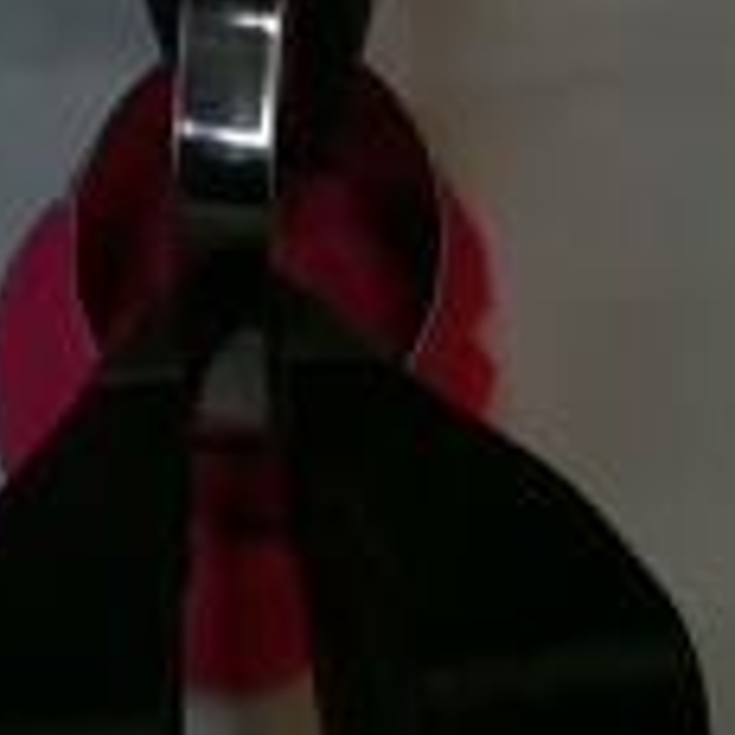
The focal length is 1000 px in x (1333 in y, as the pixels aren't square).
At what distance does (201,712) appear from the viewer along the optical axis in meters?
0.14

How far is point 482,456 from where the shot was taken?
0.11 m

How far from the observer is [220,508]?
13.0cm

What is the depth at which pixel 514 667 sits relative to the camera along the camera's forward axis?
78mm

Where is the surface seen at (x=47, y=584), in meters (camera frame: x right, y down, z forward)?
(-0.028, 0.014, 0.085)

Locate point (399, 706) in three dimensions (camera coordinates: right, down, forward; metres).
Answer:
(0.002, 0.021, 0.086)

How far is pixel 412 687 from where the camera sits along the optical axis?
8.0cm

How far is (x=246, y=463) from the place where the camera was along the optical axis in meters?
0.13

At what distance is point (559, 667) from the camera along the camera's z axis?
0.257 feet

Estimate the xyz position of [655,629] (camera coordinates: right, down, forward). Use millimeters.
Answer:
(21, 15, 81)

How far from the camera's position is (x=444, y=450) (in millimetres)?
106

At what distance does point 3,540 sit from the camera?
0.09 m
